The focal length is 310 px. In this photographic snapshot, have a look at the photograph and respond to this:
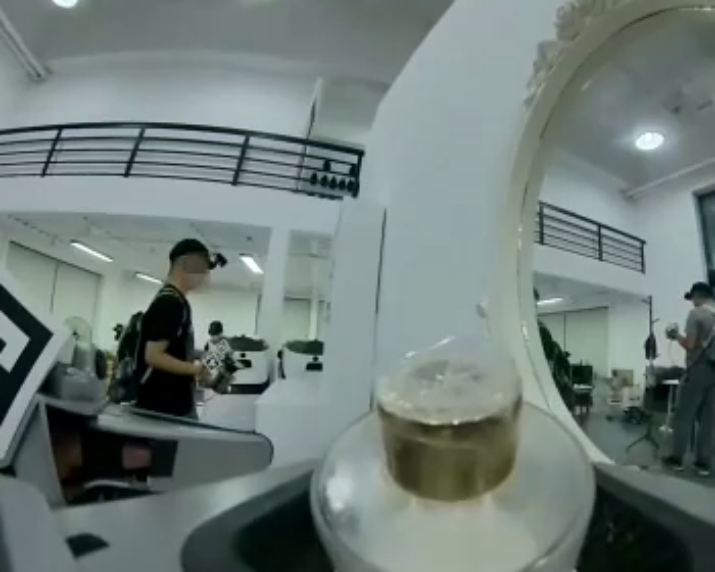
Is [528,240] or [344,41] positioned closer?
[528,240]

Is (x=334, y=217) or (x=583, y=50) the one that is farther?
(x=334, y=217)

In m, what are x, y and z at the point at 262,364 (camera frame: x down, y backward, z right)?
(0.701, -2.869, -0.886)

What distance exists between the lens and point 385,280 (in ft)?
5.231

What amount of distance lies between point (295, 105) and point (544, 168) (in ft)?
16.330

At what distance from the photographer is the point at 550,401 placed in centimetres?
33.3

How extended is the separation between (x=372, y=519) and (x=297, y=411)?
165.3 cm

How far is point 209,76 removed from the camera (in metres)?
4.384

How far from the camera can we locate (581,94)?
0.338 m

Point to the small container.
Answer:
[450, 534]

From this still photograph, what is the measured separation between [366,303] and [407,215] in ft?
1.956

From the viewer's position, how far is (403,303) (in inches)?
47.12

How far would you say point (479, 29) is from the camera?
0.755 metres

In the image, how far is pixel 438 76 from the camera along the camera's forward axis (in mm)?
1121

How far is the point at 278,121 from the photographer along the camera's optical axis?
4417 mm

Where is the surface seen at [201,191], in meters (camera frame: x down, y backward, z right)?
(-1.137, -3.762, -1.927)

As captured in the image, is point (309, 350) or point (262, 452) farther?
point (309, 350)

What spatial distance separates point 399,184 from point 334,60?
4.051 m
